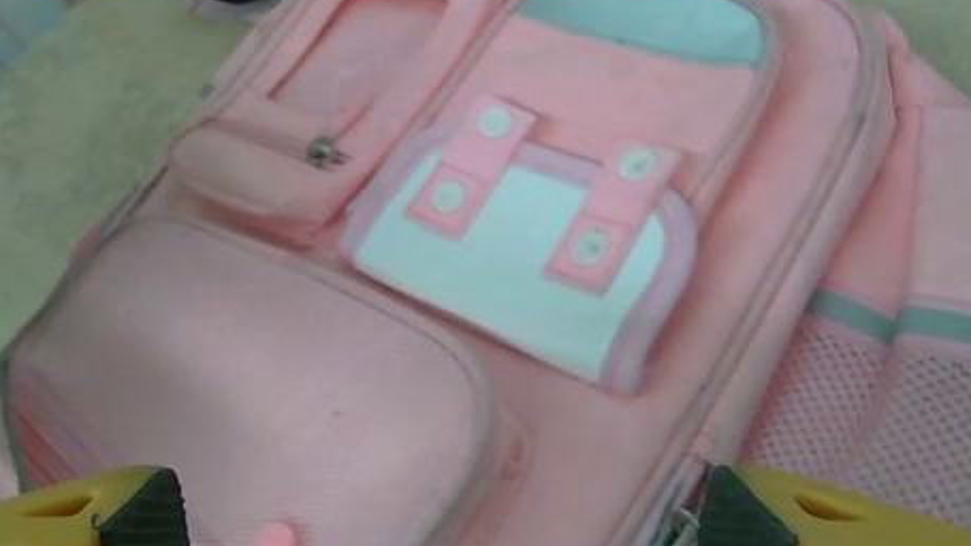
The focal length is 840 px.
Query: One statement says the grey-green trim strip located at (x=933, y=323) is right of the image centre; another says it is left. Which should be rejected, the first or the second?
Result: The second
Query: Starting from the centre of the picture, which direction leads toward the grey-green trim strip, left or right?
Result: Right
